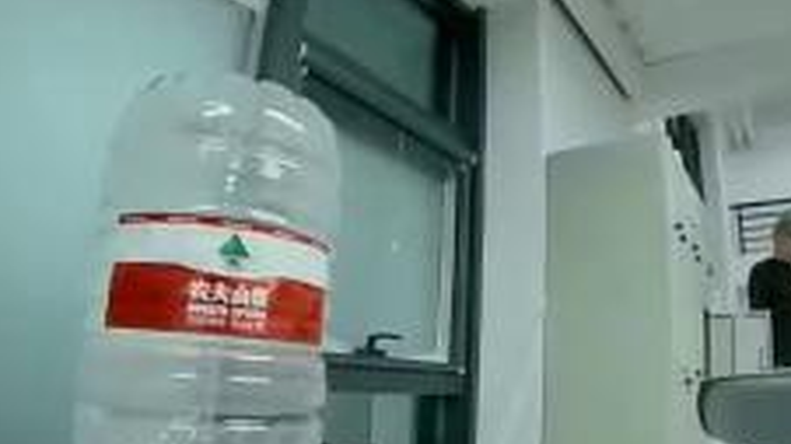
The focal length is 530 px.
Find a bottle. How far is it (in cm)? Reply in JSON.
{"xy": [222, 190], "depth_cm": 41.7}
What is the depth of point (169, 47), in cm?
105.9
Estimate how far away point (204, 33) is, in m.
1.133
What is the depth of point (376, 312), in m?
1.573
